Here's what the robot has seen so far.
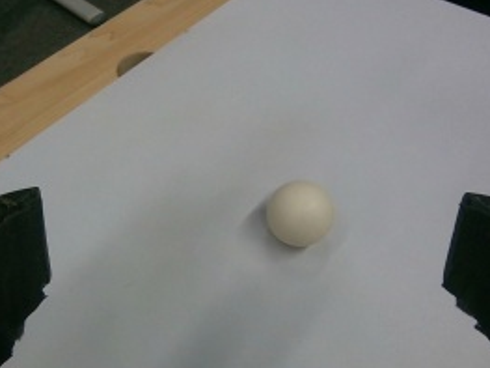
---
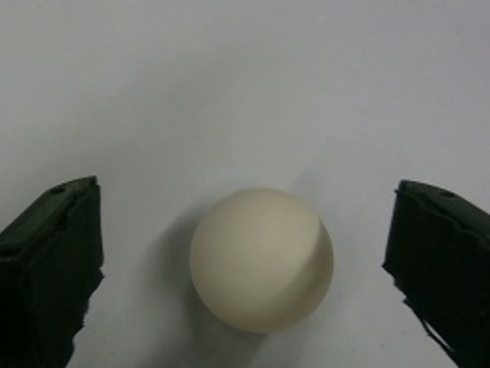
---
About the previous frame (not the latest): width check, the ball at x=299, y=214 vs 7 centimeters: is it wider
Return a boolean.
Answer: false
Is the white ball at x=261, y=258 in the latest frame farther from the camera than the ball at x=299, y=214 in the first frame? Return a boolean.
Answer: false
